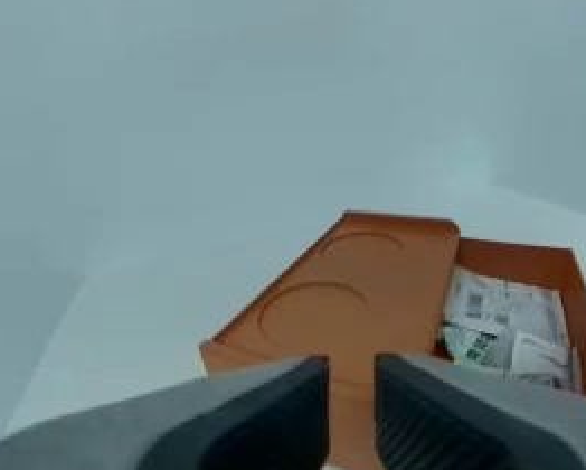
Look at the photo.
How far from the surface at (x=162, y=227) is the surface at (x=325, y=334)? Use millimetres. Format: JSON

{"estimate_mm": 372}

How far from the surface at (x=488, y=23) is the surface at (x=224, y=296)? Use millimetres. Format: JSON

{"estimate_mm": 671}

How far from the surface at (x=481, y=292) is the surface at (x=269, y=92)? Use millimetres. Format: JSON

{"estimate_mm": 399}

